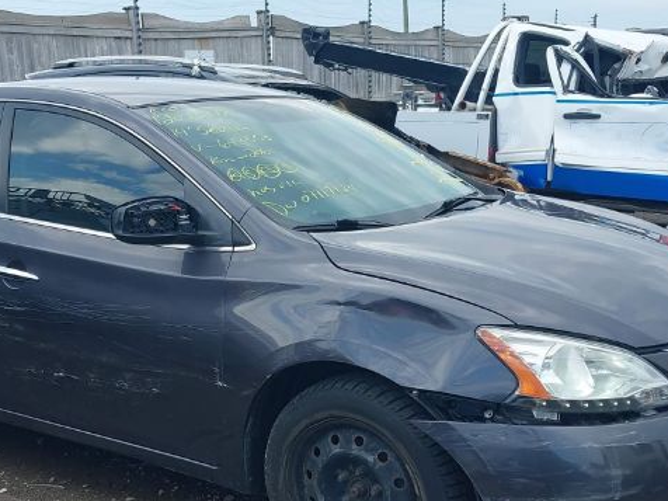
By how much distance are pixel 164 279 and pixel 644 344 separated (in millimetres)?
1628

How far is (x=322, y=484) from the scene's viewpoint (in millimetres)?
3286

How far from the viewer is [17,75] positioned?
12409 millimetres

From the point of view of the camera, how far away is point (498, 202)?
13.9 feet

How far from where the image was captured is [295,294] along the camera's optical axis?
332 cm

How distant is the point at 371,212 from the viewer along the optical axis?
3815 mm

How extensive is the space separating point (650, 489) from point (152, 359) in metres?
1.73

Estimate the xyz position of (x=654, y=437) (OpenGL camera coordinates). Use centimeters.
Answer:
(91, -53, -289)

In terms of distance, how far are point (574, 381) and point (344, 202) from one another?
124 centimetres

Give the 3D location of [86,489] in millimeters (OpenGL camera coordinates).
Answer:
(-1053, -1014, -4217)

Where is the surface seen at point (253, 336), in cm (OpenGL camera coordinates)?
(-27, -29, -335)

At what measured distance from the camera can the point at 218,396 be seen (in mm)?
3454

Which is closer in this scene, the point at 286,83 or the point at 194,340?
the point at 194,340

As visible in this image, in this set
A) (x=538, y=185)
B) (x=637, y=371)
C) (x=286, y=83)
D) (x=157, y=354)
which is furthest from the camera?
(x=538, y=185)

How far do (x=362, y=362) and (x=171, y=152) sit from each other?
1.17m

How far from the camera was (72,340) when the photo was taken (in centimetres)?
378

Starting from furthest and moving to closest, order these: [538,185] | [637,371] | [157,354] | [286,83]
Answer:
[538,185]
[286,83]
[157,354]
[637,371]

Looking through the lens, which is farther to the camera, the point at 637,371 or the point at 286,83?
the point at 286,83

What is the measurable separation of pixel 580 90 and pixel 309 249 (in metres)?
6.06

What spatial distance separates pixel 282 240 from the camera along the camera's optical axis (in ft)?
11.3

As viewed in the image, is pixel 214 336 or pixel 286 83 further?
pixel 286 83

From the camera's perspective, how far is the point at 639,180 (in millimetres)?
8167

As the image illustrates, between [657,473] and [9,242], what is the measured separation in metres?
2.55
